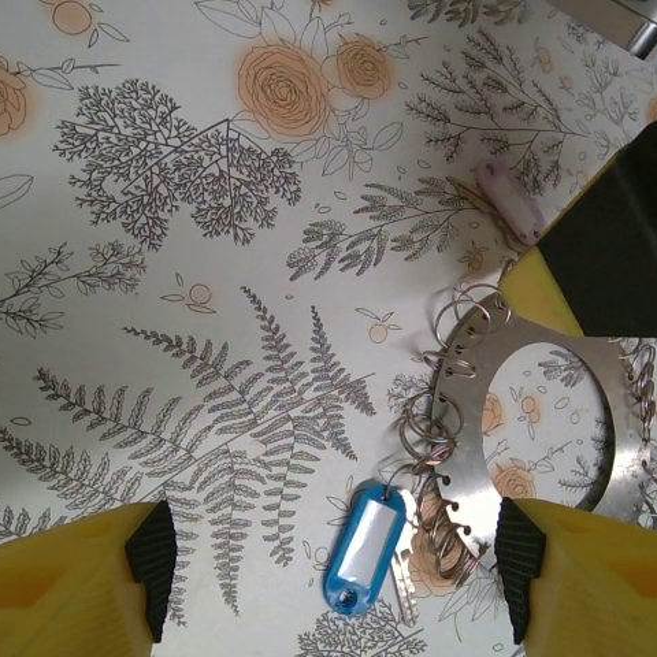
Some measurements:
Input: in camera coordinates (x right, y up, z forward), what is the position of the key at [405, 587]? use inches.
Output: [1.2, -4.0, 8.2]
Input: so where's the blue clip relative to the camera? x, y, z please, in inches, axes x right, y up, z forward.
Output: [0.6, -3.2, 8.0]
